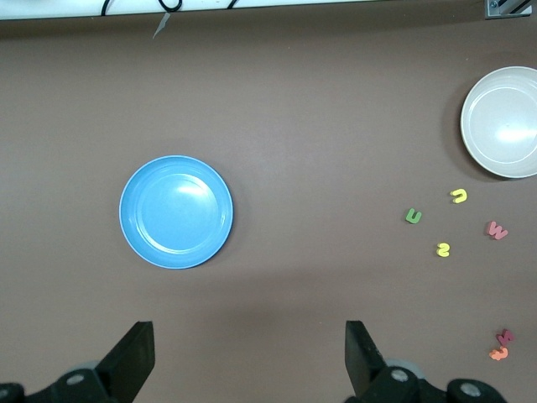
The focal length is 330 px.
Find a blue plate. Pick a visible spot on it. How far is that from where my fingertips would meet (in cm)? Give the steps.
Where the fingertips would meet: pixel (250, 328), depth ≈ 16.4 cm
Blue plate: pixel (176, 205), depth ≈ 57.9 cm
Forward = object depth - fingertip depth = 57.9 - 16.4 = 41.5 cm
Right of the fingertips ≈ -15.8 cm
Down from the fingertips ≈ -6.2 cm
Distance = sqrt(forward^2 + right^2 + down^2) = sqrt(41.5^2 + (-15.8)^2 + (-6.2)^2) = 44.8 cm
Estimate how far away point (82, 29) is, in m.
0.583
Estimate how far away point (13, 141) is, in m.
0.583
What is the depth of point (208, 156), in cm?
58.8
